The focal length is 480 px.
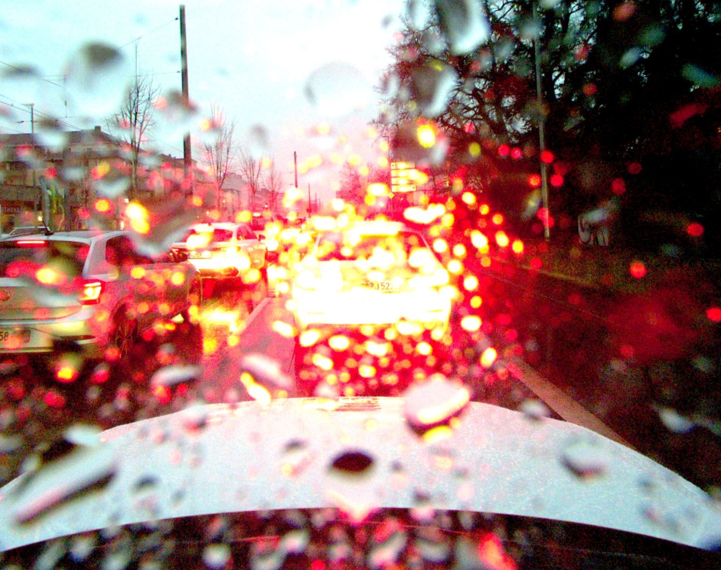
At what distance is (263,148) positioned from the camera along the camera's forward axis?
3309 cm

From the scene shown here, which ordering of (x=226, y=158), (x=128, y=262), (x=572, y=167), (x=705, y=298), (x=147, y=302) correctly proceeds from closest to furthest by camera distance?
(x=128, y=262)
(x=147, y=302)
(x=705, y=298)
(x=572, y=167)
(x=226, y=158)

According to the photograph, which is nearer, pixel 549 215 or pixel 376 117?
pixel 549 215

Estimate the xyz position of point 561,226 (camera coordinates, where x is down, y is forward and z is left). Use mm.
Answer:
(-1664, 13810, -5604)

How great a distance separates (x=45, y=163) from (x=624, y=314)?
34.0m

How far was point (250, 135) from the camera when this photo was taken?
3286 cm

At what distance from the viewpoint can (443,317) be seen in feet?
17.0

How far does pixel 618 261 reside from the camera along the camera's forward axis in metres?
8.23

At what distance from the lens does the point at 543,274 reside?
11.2 m

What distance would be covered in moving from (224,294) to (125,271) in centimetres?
540

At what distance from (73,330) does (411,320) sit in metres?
3.27

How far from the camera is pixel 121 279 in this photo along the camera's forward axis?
5.03m

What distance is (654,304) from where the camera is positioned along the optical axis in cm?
744

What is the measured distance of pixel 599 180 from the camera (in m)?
13.5

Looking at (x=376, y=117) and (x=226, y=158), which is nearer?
(x=226, y=158)

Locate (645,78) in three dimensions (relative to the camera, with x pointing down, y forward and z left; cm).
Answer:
(-318, 741, -443)

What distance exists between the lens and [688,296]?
22.0 ft

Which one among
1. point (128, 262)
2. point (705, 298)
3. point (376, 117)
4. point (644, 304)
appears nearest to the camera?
point (128, 262)

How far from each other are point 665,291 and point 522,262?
17.7 feet

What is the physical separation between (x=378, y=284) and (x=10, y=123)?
20215mm

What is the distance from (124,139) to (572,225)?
13.2 meters

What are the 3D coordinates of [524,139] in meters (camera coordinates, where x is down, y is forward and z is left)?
(-4.33, 14.37, -4.92)

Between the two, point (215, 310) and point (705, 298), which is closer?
point (705, 298)
